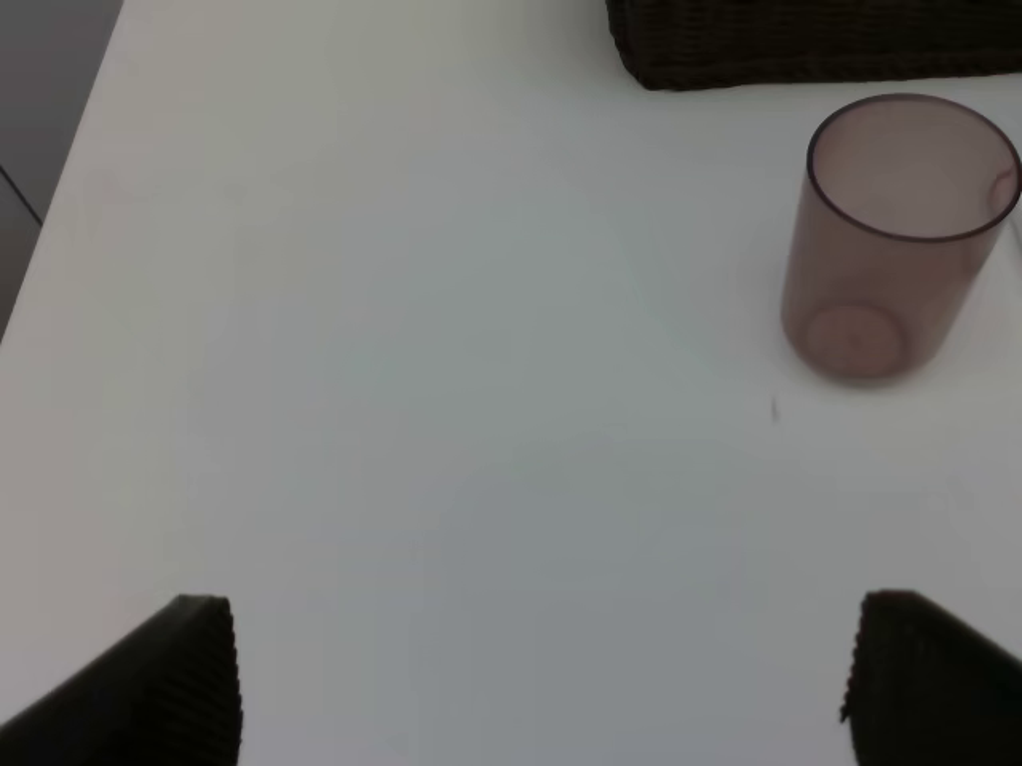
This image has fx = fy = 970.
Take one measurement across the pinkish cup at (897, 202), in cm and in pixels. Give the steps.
Actual size ≈ 11.0 cm
Edge pixels: (810, 367), (951, 101)
Size in the image = √((951 − 810)² + (367 − 101)²) = 301 px
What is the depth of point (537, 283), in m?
0.43
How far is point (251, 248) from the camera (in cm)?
45.5
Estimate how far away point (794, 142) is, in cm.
46.6
